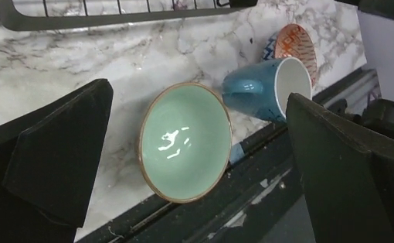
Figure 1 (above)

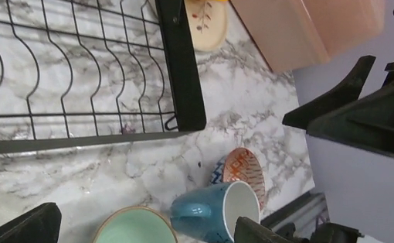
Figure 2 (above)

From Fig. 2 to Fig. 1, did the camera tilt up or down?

down

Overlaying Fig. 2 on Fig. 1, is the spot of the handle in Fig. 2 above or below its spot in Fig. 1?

below

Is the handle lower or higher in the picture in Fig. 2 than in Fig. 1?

lower

